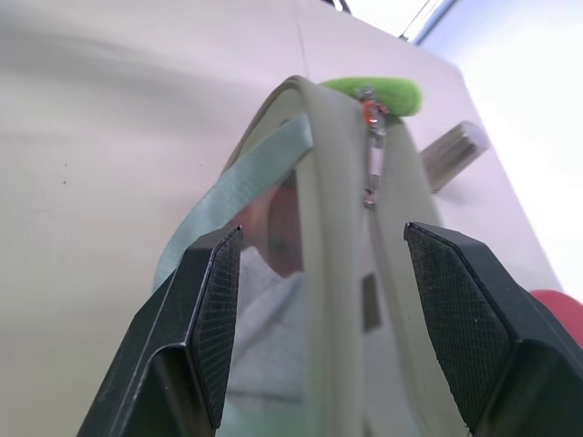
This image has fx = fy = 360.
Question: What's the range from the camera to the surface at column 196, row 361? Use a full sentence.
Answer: Measured from the camera, the surface at column 196, row 361 is 2.4 inches away.

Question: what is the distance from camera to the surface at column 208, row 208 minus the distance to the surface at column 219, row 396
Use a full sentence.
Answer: The distance from the camera to the surface at column 208, row 208 exceeds that to the surface at column 219, row 396 by 3.8 inches.

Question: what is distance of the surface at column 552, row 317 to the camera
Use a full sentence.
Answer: The range from the camera to the surface at column 552, row 317 is 2.4 inches.

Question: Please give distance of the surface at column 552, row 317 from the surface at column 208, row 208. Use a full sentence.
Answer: The segment joining the surface at column 552, row 317 and the surface at column 208, row 208 has a length of 5.4 inches.

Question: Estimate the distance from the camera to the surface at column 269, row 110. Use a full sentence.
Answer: The depth of the surface at column 269, row 110 is 7.0 inches.

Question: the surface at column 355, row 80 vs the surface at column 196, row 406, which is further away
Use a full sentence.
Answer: Of the pair the surface at column 355, row 80 and the surface at column 196, row 406, the one farther out is the surface at column 355, row 80.

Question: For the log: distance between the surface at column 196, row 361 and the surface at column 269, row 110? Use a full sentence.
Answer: The actual distance between the surface at column 196, row 361 and the surface at column 269, row 110 is close to 5.5 inches.

